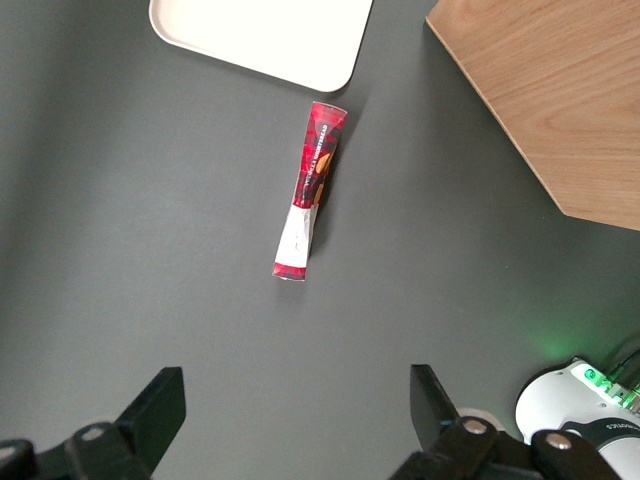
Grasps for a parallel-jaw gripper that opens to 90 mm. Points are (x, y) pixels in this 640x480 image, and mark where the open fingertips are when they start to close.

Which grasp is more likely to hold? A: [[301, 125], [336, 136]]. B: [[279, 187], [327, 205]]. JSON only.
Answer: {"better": "B", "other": "off_balance"}

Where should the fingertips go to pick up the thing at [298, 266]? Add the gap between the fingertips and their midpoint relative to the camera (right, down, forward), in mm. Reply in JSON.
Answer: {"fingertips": [[286, 189], [321, 198]], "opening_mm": 43, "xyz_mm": [-23, -62, 472]}

